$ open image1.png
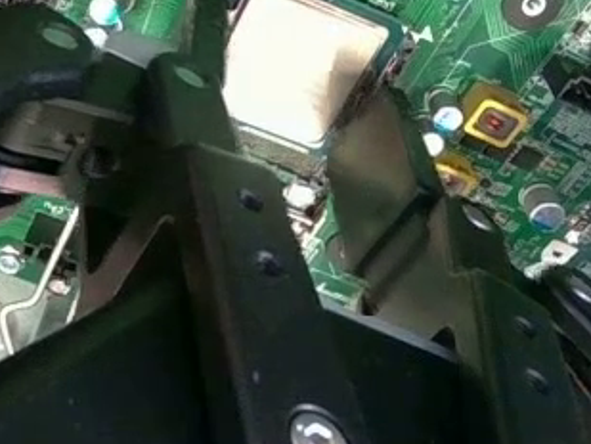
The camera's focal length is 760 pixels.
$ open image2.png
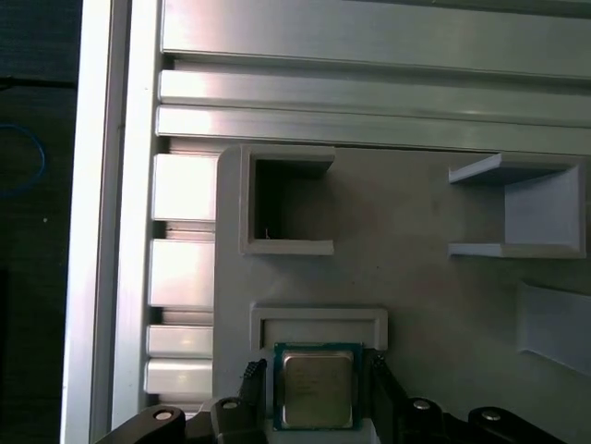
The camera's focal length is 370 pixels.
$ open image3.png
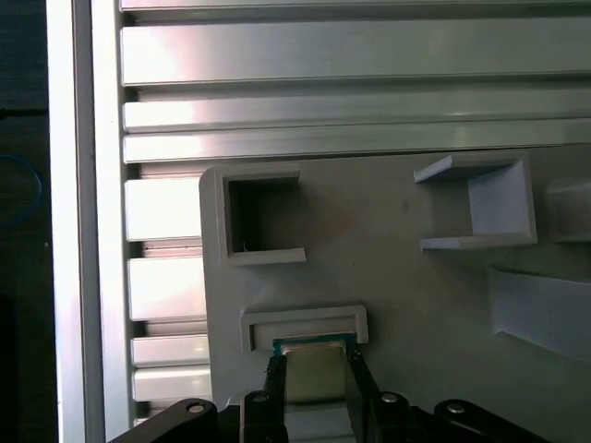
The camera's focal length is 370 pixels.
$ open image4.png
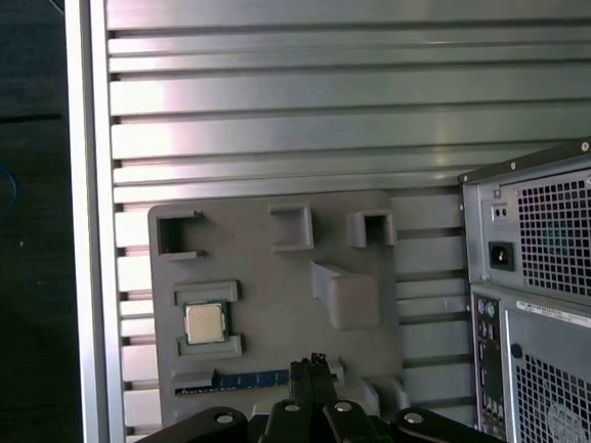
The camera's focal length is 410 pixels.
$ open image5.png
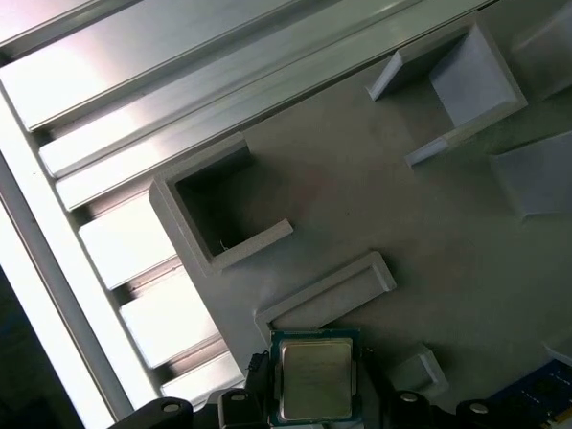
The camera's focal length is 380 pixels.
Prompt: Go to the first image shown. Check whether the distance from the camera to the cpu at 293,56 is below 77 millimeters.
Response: No.

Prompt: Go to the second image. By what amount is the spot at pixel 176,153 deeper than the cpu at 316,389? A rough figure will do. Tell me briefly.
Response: Around 23 millimeters deeper.

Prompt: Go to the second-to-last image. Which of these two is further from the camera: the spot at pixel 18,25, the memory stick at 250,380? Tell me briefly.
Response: Farther: the spot at pixel 18,25

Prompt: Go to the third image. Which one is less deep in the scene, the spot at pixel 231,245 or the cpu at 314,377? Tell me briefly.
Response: The spot at pixel 231,245, by the look of it.

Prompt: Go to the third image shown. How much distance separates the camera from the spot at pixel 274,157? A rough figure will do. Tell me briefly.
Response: Roughly 184 millimeters.

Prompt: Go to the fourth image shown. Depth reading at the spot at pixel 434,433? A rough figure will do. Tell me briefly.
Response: Roughly 102 millimeters from the viewpoint.

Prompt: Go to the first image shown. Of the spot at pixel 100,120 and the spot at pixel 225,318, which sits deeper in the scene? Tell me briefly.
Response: The spot at pixel 100,120, I'd say.

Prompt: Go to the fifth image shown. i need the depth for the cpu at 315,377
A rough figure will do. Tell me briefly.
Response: Roughly 143 millimeters.

